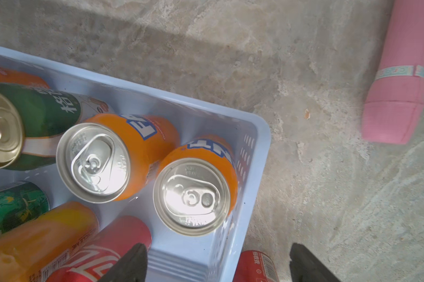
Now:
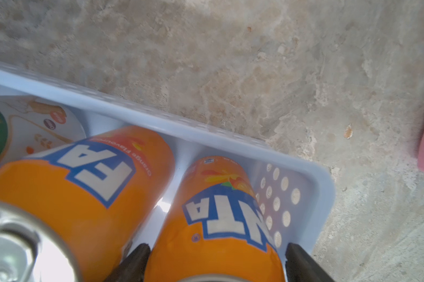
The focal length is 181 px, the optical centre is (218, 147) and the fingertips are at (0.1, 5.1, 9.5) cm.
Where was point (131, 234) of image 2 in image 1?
[154, 162]
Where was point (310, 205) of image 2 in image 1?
[257, 142]
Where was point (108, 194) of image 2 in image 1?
[144, 134]
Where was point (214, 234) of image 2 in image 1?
[192, 147]
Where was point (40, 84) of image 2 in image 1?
[106, 77]
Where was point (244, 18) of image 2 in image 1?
[224, 40]
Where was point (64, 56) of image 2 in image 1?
[108, 71]
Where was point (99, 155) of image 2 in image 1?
[138, 119]
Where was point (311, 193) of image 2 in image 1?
[257, 135]
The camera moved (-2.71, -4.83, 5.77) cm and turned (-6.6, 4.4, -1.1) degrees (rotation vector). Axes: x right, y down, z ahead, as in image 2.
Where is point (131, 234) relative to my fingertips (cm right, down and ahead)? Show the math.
In image 1: (154, 162)
Lens distortion: small
Without the rotation = (154, 162) rotated by (6.6, -4.4, 1.1) degrees = (138, 140)
Parallax in y = 140 - 234 = -94 px
Pixels from centre = 140 - 147 = -7 px
Depth = (focal length * move down - pixels from centre * move ahead) / parallax = (181 * (-4.83) - (-7) * 5.77) / (-94) = (-874.23 - (-40.39)) / (-94) = -833.84 / (-94) = 8.9 cm
Right of the camera: about -4.2 cm
Down from the camera: about 4.0 cm
Offset = (right, down, depth) - fingertips = (-4.2, 4.0, 8.9) - (0.1, 5.1, 9.5) = (-4.3, -1.1, -0.6) cm
Is that point where the fingertips would close? maybe
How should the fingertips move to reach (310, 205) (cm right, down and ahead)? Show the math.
In image 1: (257, 142)
Lens distortion: small
Without the rotation = (257, 142) rotated by (6.6, -4.4, 1.1) degrees = (243, 122)
Parallax in y = 122 - 205 = -83 px
Pixels from centre = 122 - 147 = -25 px
Depth = (focal length * move down - pixels from centre * move ahead) / parallax = (181 * (-4.83) - (-25) * 5.77) / (-83) = (-874.23 - (-144.25)) / (-83) = -729.98 / (-83) = 8.8 cm
Right of the camera: about 4.5 cm
Down from the camera: about 2.6 cm
Offset = (right, down, depth) - fingertips = (4.5, 2.6, 8.8) - (0.1, 5.1, 9.5) = (4.4, -2.5, -0.7) cm
Is that point where the fingertips would close? no
